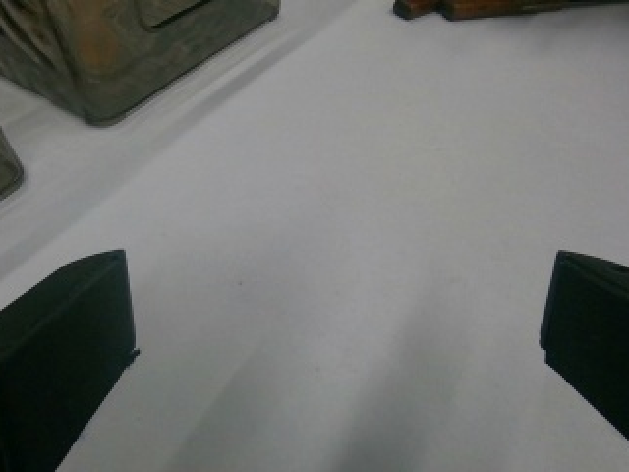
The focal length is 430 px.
At what distance from the camera does the point at <468, 85> appear?

about 24.4 cm

Estimate the distance that separates the point at <447, 413> and the point at <453, 179>.

about 10.4 cm

From the camera's point of view, is the point at <494, 286> more than 7.4 cm away? Return a boolean.

true

Depth of the point at <199, 429> from the viewer?

about 12.0 cm

What's the range from the camera to the point at <453, 179>?

about 19.4 cm

Let me know whether the point at <427, 77> is farther from the camera than 50 cm. Return a boolean.

false

How far does the point at <447, 413> lie from the point of view of this shot?

about 13.0 cm

what depth is the point at <315, 305> at

about 14.8 cm

